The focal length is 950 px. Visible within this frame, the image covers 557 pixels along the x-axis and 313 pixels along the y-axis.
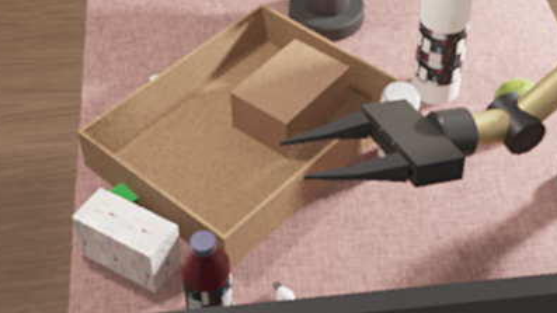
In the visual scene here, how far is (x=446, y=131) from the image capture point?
114.1cm

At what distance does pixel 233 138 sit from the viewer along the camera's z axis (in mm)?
1480

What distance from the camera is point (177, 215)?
51.87 inches

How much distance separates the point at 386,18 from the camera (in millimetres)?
1679

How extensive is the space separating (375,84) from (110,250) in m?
0.50

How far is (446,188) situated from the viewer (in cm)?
140.9

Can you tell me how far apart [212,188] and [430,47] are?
15.63 inches

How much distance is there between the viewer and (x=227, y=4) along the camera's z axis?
5.612 ft

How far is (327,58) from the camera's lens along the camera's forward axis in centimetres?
149.1

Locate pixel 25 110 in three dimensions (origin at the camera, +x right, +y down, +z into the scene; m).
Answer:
(-0.722, -0.133, 2.720)

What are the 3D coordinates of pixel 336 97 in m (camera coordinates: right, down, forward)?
(0.091, -0.093, 1.488)

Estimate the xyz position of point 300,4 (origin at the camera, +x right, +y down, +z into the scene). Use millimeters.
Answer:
(39, -266, 1653)

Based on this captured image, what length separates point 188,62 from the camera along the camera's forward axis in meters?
1.51

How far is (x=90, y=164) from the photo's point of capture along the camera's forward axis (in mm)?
1432
